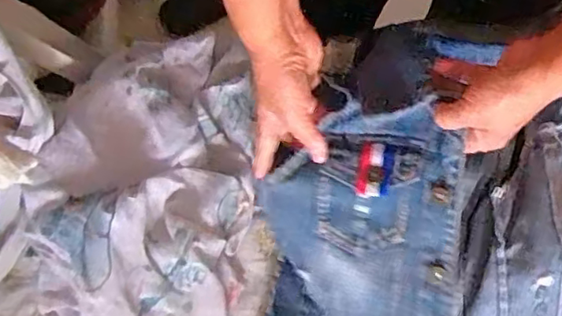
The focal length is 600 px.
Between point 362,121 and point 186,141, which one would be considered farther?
point 186,141

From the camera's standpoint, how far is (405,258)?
0.519 metres

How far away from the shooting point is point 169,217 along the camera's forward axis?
0.591 meters

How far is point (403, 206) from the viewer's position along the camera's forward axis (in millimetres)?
513

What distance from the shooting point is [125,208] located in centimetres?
54.5

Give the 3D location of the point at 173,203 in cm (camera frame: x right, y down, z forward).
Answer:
(-10.4, 4.5, 59.4)

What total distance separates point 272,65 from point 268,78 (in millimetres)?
11

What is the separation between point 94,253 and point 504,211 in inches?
14.37

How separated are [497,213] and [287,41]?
0.243 metres

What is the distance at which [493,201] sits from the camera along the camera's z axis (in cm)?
52.5

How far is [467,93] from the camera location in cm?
45.2

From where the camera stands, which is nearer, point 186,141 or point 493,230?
point 493,230

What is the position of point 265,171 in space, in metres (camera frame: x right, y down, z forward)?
(-0.014, 0.012, 0.543)

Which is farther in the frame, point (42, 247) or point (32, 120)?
point (42, 247)

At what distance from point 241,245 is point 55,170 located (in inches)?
7.46

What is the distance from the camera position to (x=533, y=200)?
509mm

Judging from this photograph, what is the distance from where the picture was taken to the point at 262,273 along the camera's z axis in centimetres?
61.6

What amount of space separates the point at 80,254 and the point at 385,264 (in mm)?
270

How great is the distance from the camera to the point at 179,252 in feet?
1.901

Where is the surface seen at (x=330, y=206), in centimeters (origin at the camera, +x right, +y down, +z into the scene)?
(4.5, 4.3, 52.8)

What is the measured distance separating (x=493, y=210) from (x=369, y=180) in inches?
4.65
